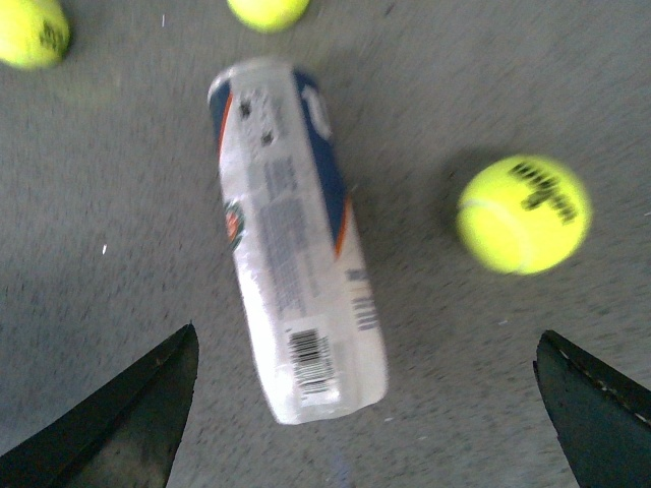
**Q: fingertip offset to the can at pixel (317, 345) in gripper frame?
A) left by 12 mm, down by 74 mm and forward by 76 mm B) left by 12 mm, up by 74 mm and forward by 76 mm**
A

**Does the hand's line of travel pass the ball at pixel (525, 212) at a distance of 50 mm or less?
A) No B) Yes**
A

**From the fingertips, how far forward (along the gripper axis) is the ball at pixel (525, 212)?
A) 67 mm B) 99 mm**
B

